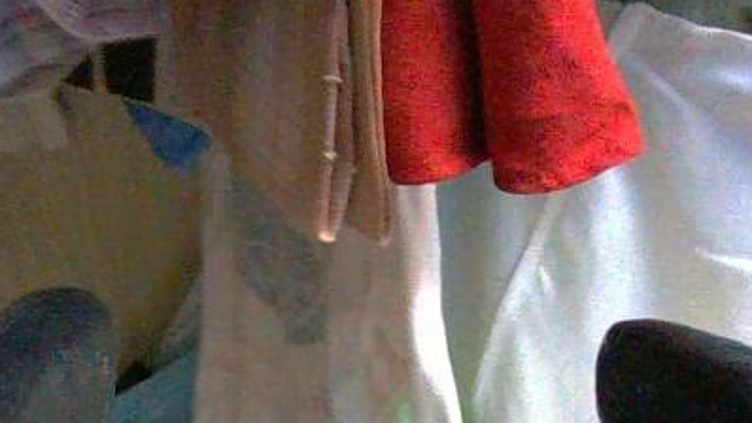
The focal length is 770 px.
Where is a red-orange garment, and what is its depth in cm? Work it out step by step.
Pixel: (514, 84)
Edges: (381, 17), (593, 12)
Size in pixels = sqrt((593 - 381)^2 + (17 - 12)^2) = 212 px
Real size: about 4.1 cm
Depth = focal length * real size / size in pixels = 770 * 4.1 / 212 = 14.9 cm
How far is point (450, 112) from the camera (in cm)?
16.1
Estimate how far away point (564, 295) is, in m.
0.33
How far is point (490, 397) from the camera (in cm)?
37.4
